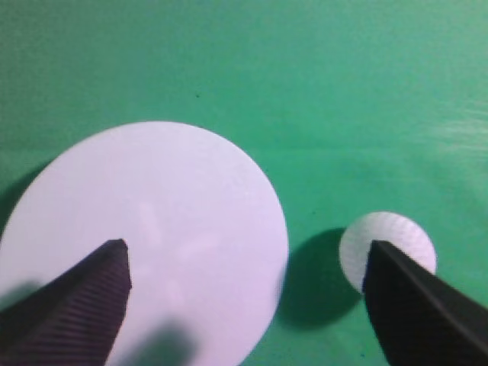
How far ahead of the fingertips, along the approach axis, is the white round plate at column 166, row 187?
5.2cm.
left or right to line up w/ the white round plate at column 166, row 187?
Left.
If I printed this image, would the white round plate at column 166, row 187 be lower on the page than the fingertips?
No.
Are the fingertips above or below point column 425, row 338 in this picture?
Above.
